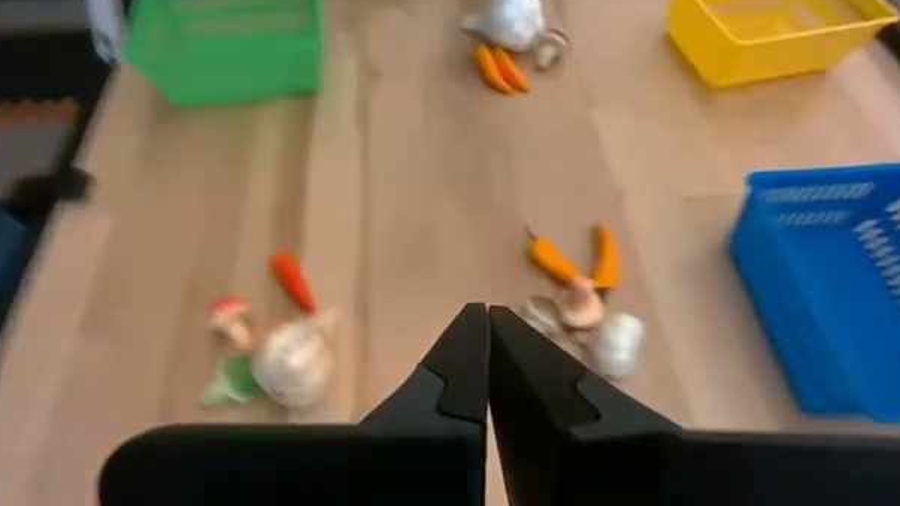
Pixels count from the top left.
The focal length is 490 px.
The gripper needs to line up with the blue basket at (x=826, y=236); what side-to-side move does that take, in meters? A rough figure will do. Use a full sentence.
The left/right gap between the gripper fingers and the blue basket at (x=826, y=236) measures 0.26 metres to the right.

how much left or right till im lined up with the whitish bulb at (x=291, y=363)
I need it in meters. A rough figure will do. Use a full sentence.
Lining my fingers up with the whitish bulb at (x=291, y=363) takes a sideways move of 0.09 metres to the left.

Up or down, in the image from the gripper's camera, to point the fingers at the whitish bulb at (x=291, y=363)? Use a full sentence.
In the wrist camera frame, the gripper points at the whitish bulb at (x=291, y=363) by going down.

How far away from the viewer does the whitish bulb at (x=291, y=363) sit, in meters? A rough figure will do. Use a full sentence.
Seen from the camera, the whitish bulb at (x=291, y=363) lies at a depth of 0.25 metres.

